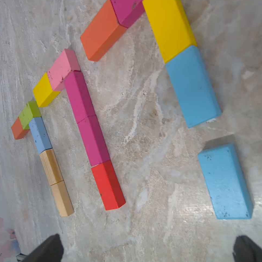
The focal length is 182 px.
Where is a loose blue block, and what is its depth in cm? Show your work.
Pixel: (226, 181)
Edge pixels: (208, 190), (244, 179)
Size in pixels = √((244 − 208)² + (190 − 179)²) = 38 px
True size ≈ 3.1 cm
Distance from the camera = focal length × true size ÷ size in pixels = 182 × 3.1 ÷ 38 = 14.8 cm
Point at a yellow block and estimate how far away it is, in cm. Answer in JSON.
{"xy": [166, 19], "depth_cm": 15.6}
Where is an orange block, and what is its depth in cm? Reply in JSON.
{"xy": [102, 30], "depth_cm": 19.9}
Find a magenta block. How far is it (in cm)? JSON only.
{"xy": [127, 2], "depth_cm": 17.5}
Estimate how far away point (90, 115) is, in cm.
24.5
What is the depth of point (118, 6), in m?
0.18
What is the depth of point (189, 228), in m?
0.20
